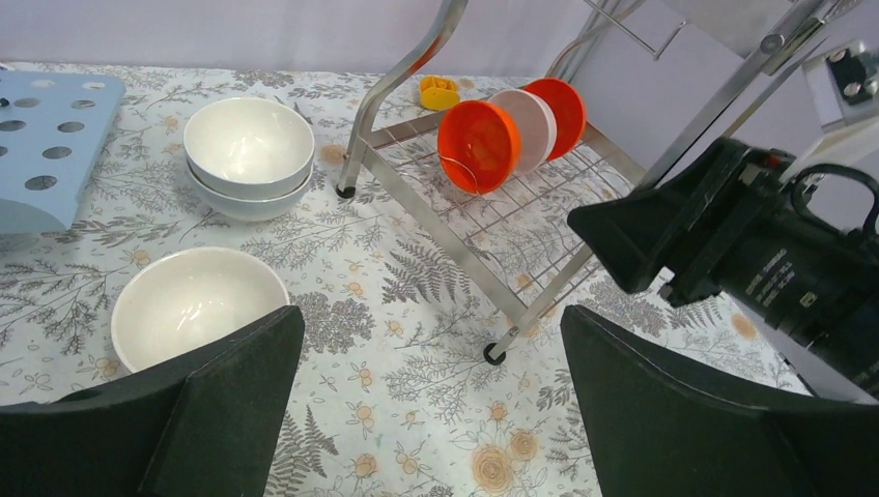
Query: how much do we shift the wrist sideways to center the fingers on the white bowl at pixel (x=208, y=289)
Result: Left: 185 millimetres.
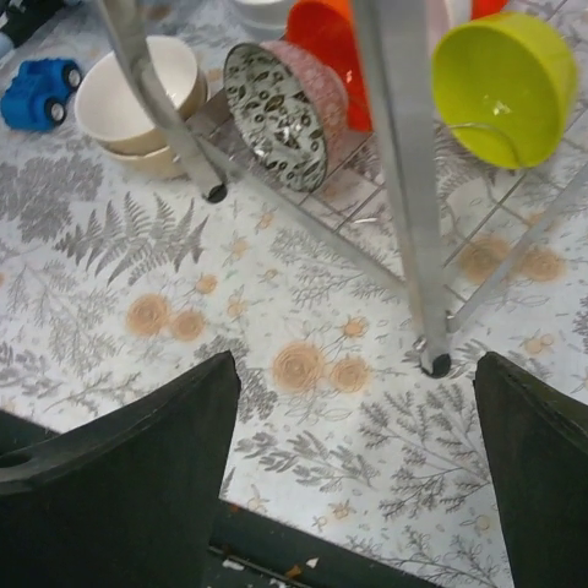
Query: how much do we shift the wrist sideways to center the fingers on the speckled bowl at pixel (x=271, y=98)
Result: Left: 72 millimetres.
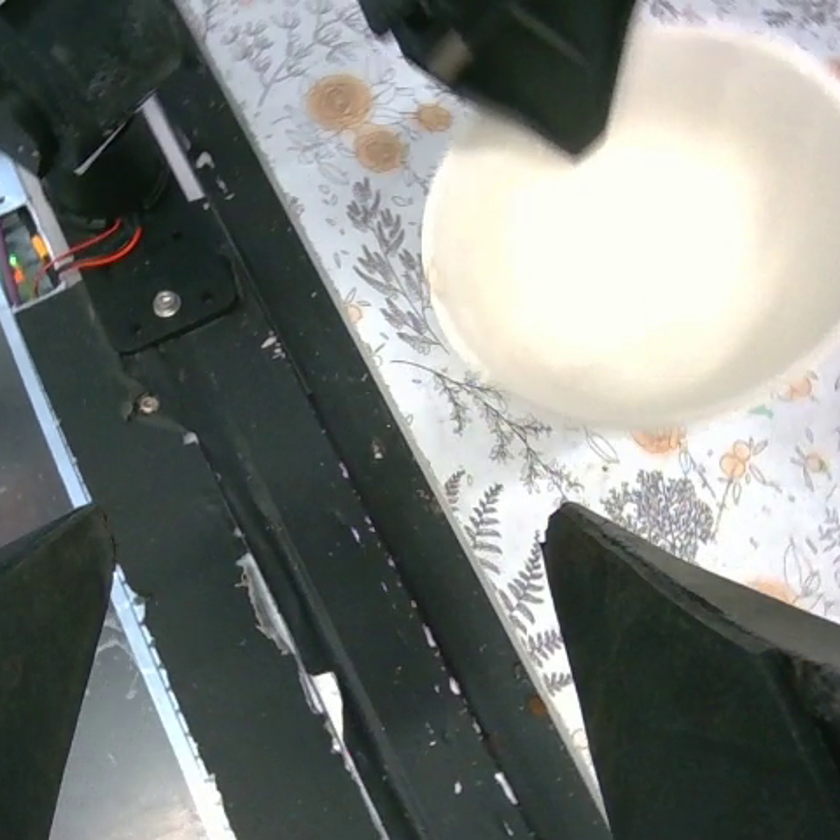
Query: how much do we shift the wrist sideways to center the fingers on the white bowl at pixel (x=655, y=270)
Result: Right: 108 millimetres.
